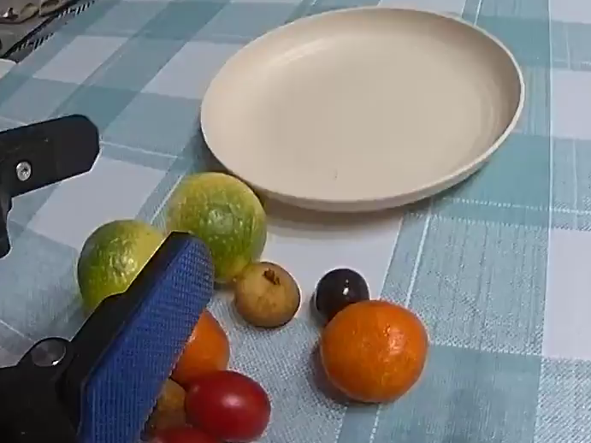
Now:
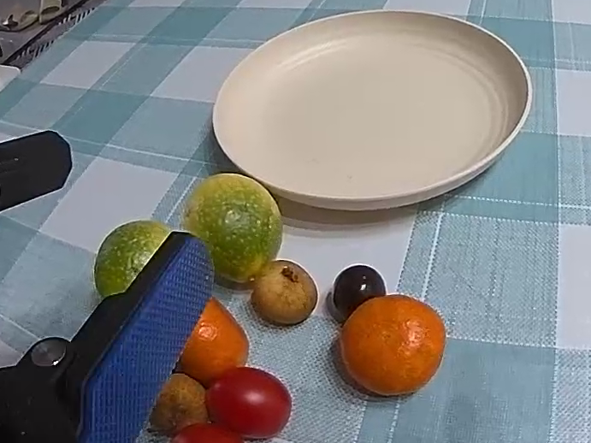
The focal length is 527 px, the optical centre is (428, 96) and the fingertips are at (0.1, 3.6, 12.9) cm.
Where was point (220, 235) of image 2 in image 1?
[202, 235]
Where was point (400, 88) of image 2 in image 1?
[391, 86]
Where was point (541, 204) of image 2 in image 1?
[532, 208]
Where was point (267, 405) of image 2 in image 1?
[245, 409]
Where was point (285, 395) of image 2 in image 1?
[264, 400]
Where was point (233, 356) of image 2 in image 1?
[213, 358]
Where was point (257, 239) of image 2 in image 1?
[238, 240]
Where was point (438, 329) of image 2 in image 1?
[419, 336]
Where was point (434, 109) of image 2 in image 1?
[425, 108]
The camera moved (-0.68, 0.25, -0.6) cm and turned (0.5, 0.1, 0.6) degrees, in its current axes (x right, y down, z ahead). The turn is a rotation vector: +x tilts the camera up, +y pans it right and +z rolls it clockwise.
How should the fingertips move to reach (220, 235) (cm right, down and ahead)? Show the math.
Match in image 1: (202, 235)
Lens distortion: too large to triangulate
Estimated depth: about 21.9 cm
Right of the camera: about -9.4 cm
Down from the camera: about 6.3 cm
From the fingertips = (right, down, depth) - fingertips = (-9.4, 6.3, 21.9) - (0.1, 3.6, 12.9) = (-9.5, 2.7, 9.0) cm
Between the fingers? no
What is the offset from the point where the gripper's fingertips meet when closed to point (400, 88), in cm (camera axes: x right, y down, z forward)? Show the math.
Match in image 1: (391, 86)
Lens distortion: small
Corrected for the turn = (391, 86) rotated by (-0.5, -0.1, -0.6) degrees = (390, 91)
Parallax in x = 390 - 400 = -10 px
Pixels from centre = 390 - 428 = -38 px
Depth = (focal length * move right - pixels from centre * move ahead) / parallax = (527 * (-0.68) - (-38) * (-0.6)) / (-10) = (-358.36 - 22.8) / (-10) = -381.16 / (-10) = 38.1 cm
Right of the camera = (x - centre x) * depth / focal length = (400 - 428) * 38.1 / 527 = -2.0 cm
Down from the camera = (y - centre y) * depth / focal length = (88 - 96) * 38.1 / 527 = -0.6 cm
From the fingertips = (right, down, depth) - fingertips = (-2.0, -0.6, 38.1) - (0.1, 3.6, 12.9) = (-2.1, -4.2, 25.2) cm
Between the fingers? no
